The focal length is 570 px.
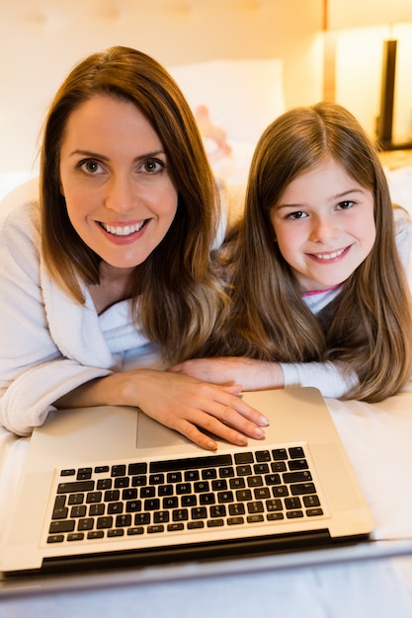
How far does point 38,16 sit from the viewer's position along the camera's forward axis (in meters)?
1.84

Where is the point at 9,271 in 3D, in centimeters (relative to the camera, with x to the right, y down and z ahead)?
(-34, -6, 97)

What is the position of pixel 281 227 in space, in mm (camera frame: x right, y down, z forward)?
(132, -144, 1000)

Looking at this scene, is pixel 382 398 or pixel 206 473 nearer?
pixel 206 473

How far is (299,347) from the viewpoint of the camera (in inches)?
43.7

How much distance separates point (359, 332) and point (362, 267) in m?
0.13

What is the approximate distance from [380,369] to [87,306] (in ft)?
1.80

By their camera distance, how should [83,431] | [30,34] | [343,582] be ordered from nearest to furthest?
[343,582] < [83,431] < [30,34]

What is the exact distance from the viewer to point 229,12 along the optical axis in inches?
76.7

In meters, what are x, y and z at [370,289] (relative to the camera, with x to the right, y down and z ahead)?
(0.31, -0.04, 1.08)

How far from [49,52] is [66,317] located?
1258mm

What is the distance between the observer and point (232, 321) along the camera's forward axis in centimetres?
114

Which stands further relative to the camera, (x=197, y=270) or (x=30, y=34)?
(x=30, y=34)

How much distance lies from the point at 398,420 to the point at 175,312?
0.46 meters

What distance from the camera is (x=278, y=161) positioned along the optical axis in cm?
96

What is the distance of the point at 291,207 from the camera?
971 mm

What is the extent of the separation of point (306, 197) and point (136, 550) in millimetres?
600

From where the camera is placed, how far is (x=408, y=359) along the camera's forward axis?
3.39 ft

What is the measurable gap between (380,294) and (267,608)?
0.62m

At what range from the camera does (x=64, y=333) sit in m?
1.02

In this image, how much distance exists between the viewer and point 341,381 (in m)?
1.03

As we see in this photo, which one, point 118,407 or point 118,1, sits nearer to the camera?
point 118,407

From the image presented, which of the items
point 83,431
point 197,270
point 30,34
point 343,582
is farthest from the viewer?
point 30,34
